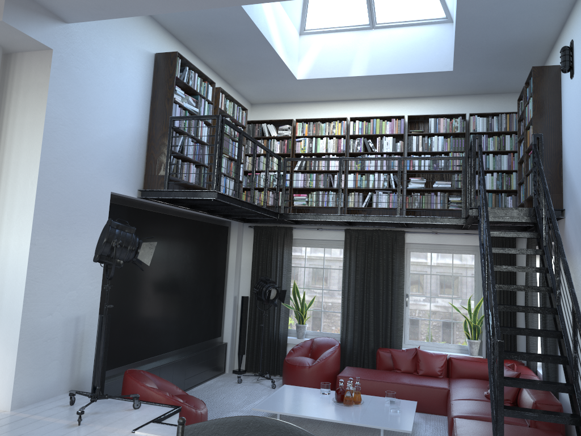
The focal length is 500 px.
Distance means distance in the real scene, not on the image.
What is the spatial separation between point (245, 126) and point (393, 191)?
2.52 metres

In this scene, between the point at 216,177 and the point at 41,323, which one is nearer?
the point at 41,323

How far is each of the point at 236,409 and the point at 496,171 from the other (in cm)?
487

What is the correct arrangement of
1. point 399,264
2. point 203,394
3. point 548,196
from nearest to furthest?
point 548,196, point 203,394, point 399,264

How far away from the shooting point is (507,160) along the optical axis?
23.8 feet

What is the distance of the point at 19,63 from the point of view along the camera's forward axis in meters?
4.44

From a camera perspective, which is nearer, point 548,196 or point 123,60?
point 548,196

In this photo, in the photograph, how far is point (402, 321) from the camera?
758 cm

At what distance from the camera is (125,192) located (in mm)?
5378

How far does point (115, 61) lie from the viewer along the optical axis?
17.0ft

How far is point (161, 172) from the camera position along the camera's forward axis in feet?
18.5

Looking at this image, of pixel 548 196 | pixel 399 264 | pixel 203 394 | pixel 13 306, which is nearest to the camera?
pixel 13 306

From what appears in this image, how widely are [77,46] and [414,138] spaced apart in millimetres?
4957

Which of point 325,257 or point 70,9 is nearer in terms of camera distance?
point 70,9

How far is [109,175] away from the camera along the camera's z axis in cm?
512

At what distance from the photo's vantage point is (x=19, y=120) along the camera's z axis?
4.35m

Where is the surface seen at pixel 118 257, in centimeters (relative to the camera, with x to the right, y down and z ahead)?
(-142, 49, 415)

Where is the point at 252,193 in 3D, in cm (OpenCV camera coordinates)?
(-49, -5, 643)

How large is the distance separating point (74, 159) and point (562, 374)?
540 centimetres

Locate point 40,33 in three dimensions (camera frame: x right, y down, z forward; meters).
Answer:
(-2.10, -1.38, 4.22)

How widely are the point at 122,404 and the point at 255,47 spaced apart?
14.5 ft

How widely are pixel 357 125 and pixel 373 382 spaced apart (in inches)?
151

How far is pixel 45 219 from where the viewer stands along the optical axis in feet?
14.1
